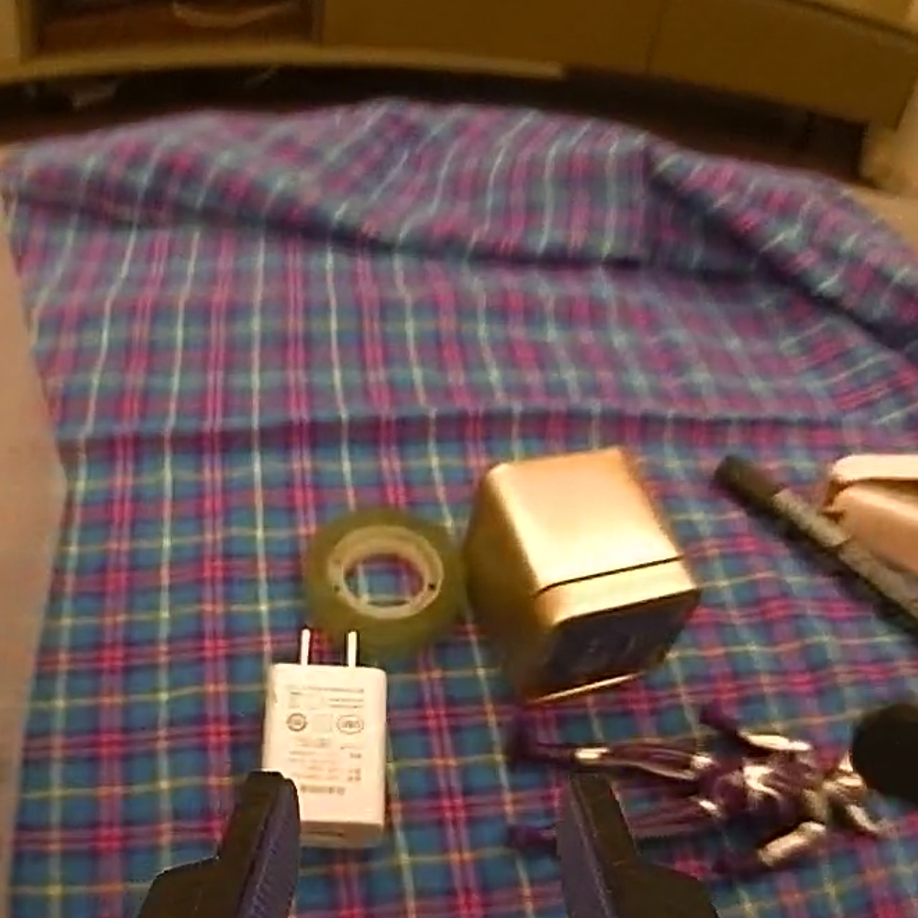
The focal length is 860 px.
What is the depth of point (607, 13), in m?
1.172
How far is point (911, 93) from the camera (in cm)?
128.9
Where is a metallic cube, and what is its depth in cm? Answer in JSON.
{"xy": [575, 560], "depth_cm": 21.1}
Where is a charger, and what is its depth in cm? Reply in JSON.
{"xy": [328, 747], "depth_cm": 20.2}
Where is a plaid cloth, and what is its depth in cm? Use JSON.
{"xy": [432, 310], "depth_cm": 32.8}
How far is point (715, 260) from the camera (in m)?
0.370
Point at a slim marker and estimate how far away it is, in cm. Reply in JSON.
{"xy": [825, 546], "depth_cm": 27.5}
